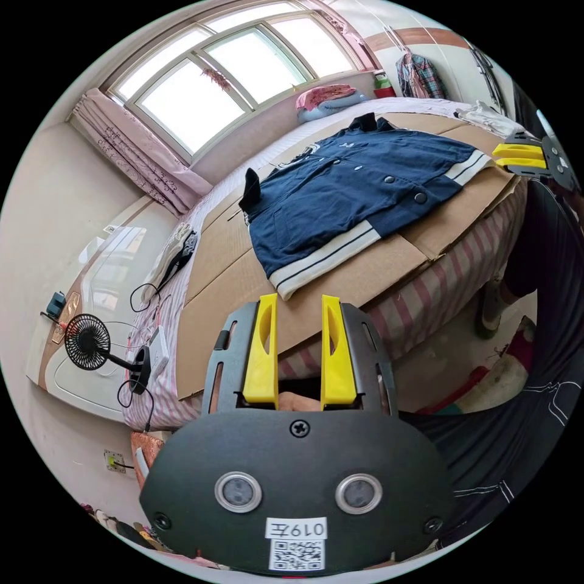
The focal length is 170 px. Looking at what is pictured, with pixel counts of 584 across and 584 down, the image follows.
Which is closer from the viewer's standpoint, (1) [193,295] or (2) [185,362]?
(2) [185,362]

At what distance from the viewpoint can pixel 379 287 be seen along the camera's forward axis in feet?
0.598

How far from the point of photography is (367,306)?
0.616ft

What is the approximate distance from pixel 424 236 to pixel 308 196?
0.917 feet

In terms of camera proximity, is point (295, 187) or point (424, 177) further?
point (295, 187)

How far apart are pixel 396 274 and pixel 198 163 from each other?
102.49 inches

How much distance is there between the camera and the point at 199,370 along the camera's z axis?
29.6 centimetres

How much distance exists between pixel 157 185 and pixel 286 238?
2381 millimetres

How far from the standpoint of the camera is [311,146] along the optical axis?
0.605 meters

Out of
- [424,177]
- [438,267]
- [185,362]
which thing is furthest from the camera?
[185,362]

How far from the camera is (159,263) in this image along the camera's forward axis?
74.2 centimetres

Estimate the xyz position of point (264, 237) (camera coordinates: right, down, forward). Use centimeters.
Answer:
(-6.8, -13.0, 36.8)

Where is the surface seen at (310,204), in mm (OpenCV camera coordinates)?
(34, -197, 339)

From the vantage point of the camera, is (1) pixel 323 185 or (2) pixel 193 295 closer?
(1) pixel 323 185

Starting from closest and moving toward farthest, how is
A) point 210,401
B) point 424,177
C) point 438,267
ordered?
point 210,401 → point 438,267 → point 424,177

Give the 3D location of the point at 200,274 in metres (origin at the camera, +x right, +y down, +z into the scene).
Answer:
(-0.317, -0.070, 0.520)

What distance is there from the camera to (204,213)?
115.9cm

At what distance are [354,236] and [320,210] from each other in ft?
0.375

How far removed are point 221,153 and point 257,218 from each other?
85.67 inches

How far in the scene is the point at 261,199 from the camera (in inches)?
20.58

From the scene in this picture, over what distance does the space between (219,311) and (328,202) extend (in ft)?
1.050

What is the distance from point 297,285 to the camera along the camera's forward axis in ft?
0.796

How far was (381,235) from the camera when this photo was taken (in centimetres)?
20.7
